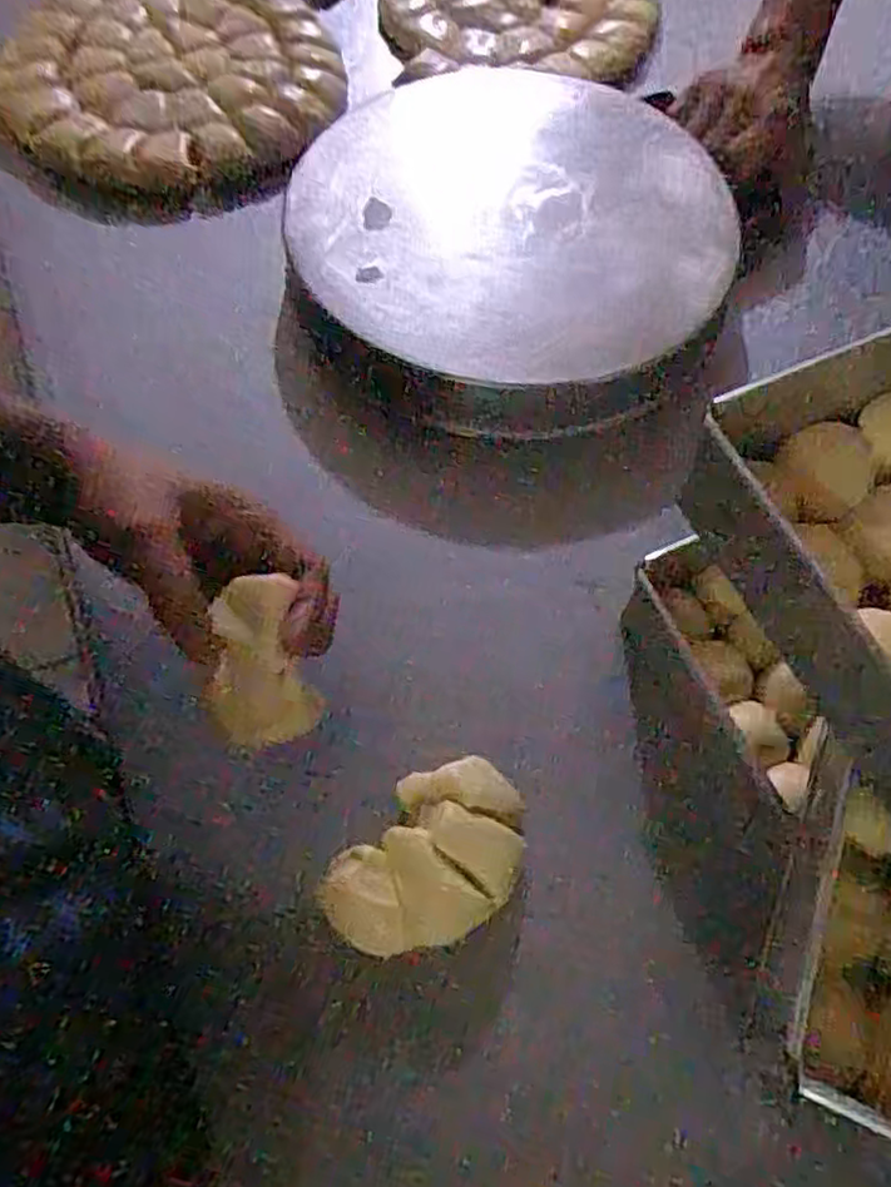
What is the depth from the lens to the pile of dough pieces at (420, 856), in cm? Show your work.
Edges: (506, 777), (360, 953)
Actual span across the view ≈ 10.8 cm
Span in the image = √((506 − 360)² + (953 − 777)²) = 229 px
Focal length ≈ 820 px
Distance = focal length × actual span ÷ span in the image = 820 × 10.8 ÷ 229 = 38.7 cm
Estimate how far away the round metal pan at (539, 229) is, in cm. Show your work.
Edges: (283, 252), (740, 252)
Actual span across the view ≈ 32.0 cm
Span in the image = 740 − 283 = 457 px
Distance = focal length × actual span ÷ span in the image = 820 × 32.0 ÷ 457 = 57.4 cm
